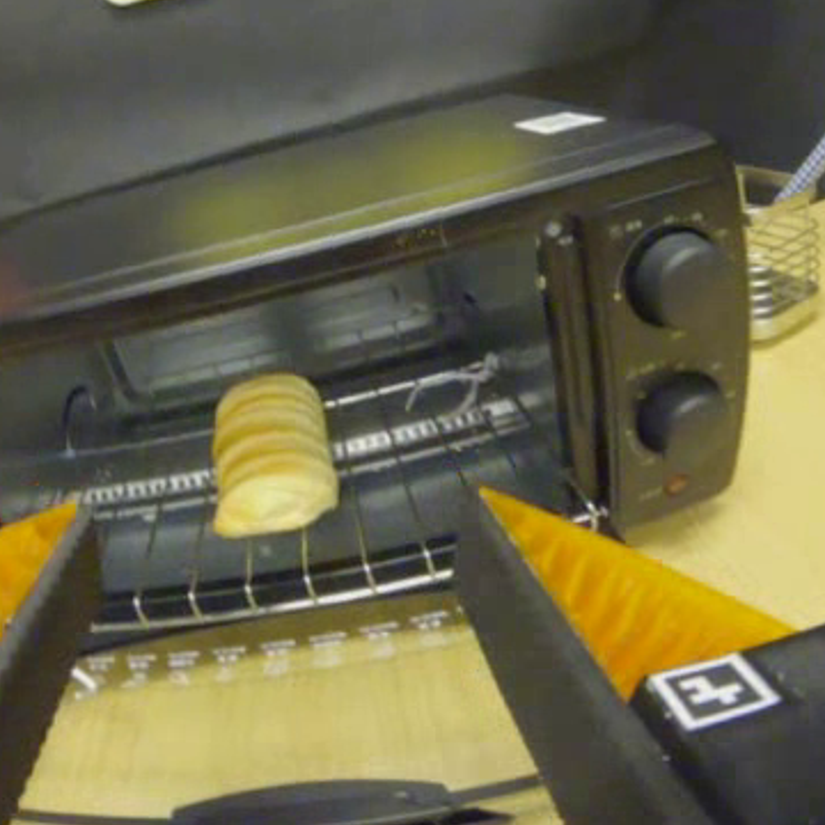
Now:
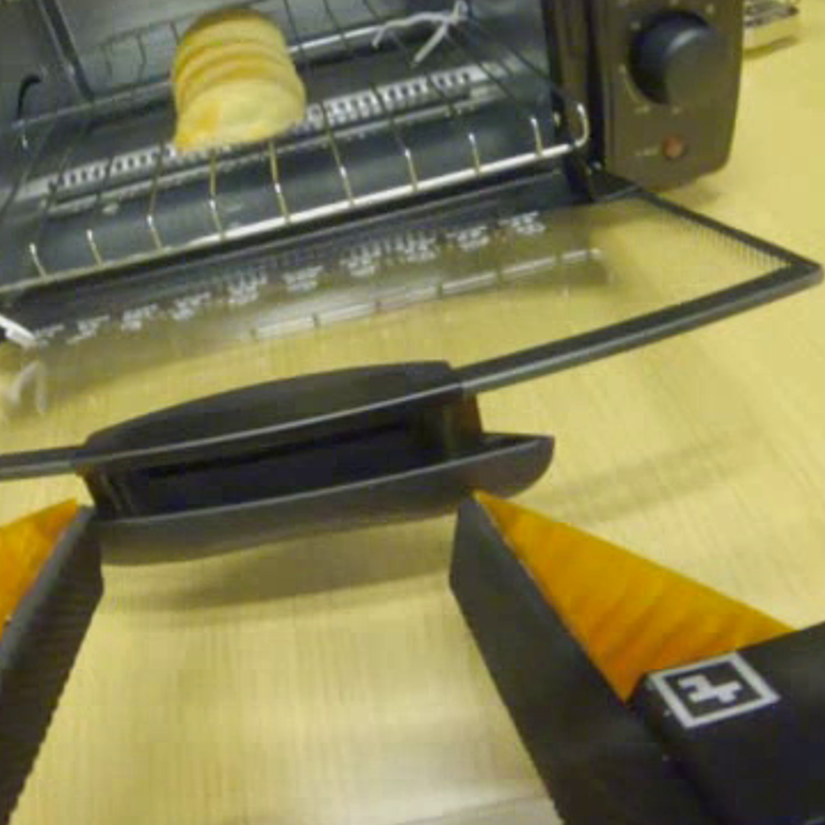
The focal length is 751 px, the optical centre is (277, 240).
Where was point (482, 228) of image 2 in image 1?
hidden
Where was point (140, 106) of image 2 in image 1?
[182, 410]
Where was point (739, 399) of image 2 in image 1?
hidden
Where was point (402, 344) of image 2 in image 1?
[412, 674]
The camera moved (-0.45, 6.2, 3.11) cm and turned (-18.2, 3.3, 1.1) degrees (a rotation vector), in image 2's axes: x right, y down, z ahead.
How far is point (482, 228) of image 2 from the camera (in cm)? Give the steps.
In image 1: hidden, so can't triangulate
Depth by eye ≈ 26.1 cm
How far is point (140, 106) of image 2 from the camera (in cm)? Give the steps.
In image 1: (182, 410)
Lens distortion: too large to triangulate
Depth by eye ≈ 38.1 cm
